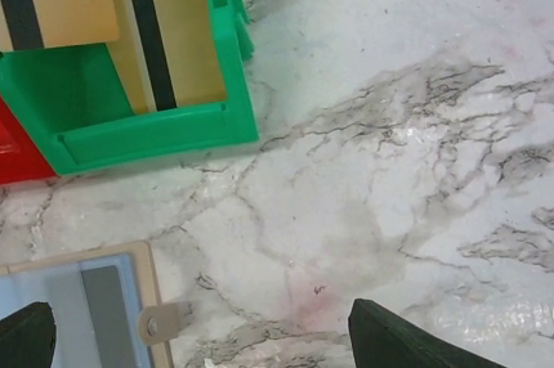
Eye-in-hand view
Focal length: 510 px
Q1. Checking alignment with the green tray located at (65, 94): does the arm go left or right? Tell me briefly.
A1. Left, as far as I can tell.

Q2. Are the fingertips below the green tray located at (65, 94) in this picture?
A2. Yes.

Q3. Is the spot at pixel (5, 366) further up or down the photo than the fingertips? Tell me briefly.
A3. The spot at pixel (5, 366) is further down in the photo.

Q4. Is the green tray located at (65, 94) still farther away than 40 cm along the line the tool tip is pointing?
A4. No.

